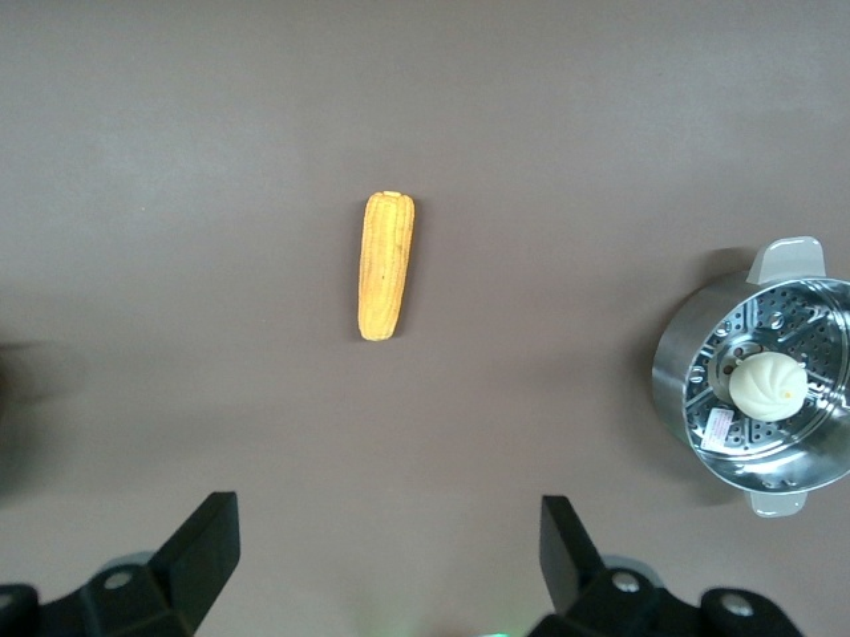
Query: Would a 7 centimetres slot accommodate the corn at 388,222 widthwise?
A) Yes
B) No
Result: A) Yes
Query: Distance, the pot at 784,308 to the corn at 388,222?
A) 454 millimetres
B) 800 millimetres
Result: A) 454 millimetres
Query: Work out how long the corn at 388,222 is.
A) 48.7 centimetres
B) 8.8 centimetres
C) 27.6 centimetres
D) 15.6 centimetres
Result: D) 15.6 centimetres
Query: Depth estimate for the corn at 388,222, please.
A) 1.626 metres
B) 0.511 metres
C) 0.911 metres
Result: B) 0.511 metres
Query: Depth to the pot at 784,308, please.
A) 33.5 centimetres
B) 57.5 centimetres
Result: B) 57.5 centimetres
